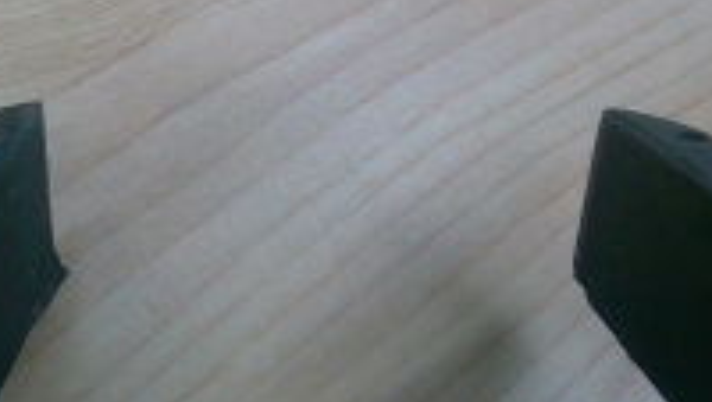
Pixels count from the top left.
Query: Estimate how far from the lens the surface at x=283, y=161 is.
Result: Approx. 12.1 centimeters.
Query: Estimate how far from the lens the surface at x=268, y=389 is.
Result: Approx. 10.5 centimeters.
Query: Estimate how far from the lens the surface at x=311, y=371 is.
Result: Approx. 10.8 centimeters.
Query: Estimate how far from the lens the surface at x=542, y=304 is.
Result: Approx. 12.1 centimeters.
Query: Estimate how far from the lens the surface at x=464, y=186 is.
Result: Approx. 12.7 centimeters.
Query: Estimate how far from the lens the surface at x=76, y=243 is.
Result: Approx. 10.7 centimeters.
